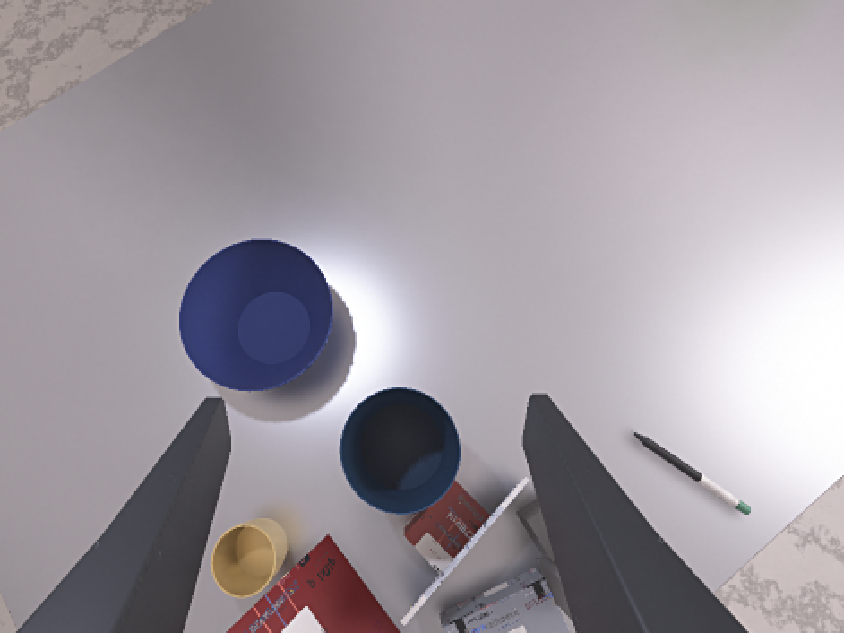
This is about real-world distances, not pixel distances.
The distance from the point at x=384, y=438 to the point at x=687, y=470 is 302 millimetres.
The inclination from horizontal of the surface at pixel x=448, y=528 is 0 degrees.
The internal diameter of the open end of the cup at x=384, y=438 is 93 millimetres.
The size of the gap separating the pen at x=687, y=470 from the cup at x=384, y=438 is 190 millimetres.
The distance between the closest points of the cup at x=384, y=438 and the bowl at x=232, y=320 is 66 millimetres.
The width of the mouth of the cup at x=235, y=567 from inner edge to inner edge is 56 millimetres.
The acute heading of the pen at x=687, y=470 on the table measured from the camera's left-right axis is 35 degrees.
